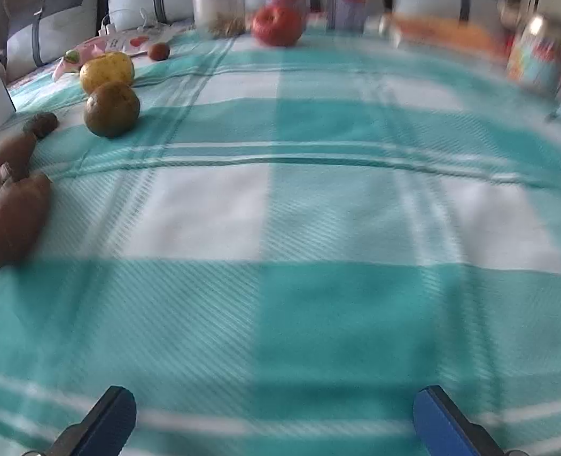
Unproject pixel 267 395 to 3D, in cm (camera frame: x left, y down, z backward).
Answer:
(0.4, 5.3, -9.5)

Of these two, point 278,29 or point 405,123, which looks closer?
point 405,123

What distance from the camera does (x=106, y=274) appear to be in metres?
0.132

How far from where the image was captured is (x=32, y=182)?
0.554 ft

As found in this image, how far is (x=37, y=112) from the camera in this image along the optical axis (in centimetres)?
34.8

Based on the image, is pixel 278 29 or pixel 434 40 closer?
pixel 278 29

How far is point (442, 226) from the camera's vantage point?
0.151 metres

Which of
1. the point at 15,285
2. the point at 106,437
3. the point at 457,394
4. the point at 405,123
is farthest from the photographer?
the point at 405,123

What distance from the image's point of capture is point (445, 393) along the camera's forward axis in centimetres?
8.3

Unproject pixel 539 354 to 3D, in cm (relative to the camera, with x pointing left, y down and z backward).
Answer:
(-11.1, 4.6, -9.9)

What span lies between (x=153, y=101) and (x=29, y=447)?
0.293 metres

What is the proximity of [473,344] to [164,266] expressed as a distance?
0.430ft

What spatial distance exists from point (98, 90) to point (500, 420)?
1.105 feet

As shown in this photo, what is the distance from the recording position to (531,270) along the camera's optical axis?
132mm

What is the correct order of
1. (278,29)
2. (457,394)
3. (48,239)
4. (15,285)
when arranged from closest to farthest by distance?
(457,394) → (15,285) → (48,239) → (278,29)

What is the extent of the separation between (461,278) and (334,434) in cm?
8.8

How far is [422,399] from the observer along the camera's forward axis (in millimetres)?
85

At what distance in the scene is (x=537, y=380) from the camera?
0.091m

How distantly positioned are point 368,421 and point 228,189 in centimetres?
12.9

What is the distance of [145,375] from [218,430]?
0.108 ft

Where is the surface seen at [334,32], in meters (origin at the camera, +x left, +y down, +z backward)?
(-0.091, -0.341, -0.490)

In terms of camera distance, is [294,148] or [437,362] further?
[294,148]

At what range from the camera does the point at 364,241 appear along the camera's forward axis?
143mm
